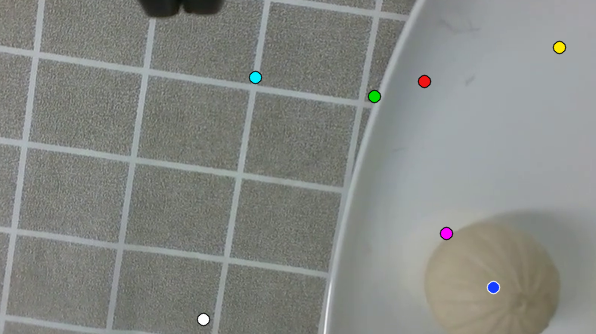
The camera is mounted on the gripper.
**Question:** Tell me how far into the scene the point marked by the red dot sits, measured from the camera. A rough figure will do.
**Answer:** Depth: 309 millimetres.

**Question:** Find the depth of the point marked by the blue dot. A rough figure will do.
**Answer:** Estimated at 291 millimetres.

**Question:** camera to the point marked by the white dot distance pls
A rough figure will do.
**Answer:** Looks like 320 millimetres.

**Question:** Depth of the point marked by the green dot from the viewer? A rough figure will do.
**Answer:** 316 millimetres, roughly.

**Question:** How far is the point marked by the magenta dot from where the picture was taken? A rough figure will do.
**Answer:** It's roughly 322 millimetres from the lens.

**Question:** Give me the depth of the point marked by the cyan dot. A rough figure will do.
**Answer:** Roughly 307 millimetres.

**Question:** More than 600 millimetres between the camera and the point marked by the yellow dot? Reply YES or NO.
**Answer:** NO.

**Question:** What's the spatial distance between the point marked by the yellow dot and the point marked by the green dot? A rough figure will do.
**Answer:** Estimated: 82 millimetres.

